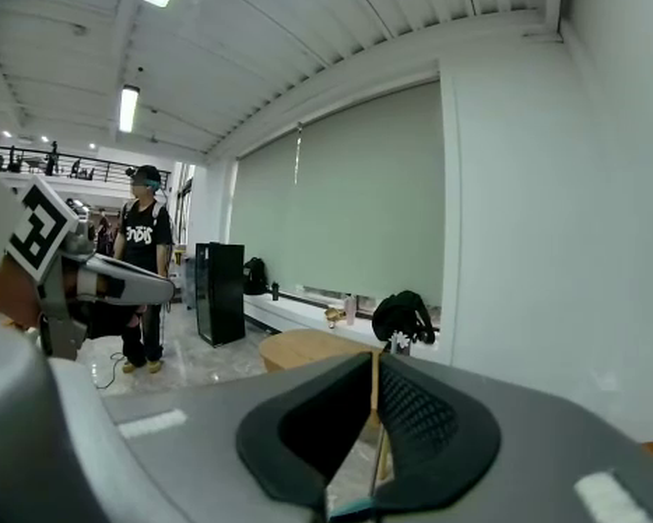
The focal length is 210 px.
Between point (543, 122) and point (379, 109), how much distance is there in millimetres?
1403

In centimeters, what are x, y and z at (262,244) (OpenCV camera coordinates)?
(-91.1, -24.1, 300.7)

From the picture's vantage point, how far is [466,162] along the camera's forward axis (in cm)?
104.2

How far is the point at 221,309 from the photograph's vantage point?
7.118ft

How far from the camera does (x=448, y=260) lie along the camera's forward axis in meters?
1.15

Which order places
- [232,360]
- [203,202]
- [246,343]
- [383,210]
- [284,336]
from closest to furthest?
[284,336]
[383,210]
[232,360]
[246,343]
[203,202]

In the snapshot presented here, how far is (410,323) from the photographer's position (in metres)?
1.36

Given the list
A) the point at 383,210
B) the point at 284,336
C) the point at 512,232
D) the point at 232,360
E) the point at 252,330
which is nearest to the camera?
the point at 512,232

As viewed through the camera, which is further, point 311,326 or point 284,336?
point 311,326

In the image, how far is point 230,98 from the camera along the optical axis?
7.636 ft

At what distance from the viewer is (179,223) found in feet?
18.79

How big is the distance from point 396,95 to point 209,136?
3.47 m

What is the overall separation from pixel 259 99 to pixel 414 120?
6.966 feet

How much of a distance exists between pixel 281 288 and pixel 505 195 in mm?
2511

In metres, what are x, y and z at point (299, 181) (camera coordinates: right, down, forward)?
(-0.334, -0.940, 2.427)

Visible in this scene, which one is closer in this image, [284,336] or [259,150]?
[284,336]

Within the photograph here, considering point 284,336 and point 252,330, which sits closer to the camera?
point 284,336

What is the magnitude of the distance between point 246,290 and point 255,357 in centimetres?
115.0

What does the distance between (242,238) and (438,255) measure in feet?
9.86

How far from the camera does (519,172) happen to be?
823mm

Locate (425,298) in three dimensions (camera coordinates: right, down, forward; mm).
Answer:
(740, 290, 1461)

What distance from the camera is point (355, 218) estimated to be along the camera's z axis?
74.38 inches

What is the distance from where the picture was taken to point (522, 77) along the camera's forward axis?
698 millimetres
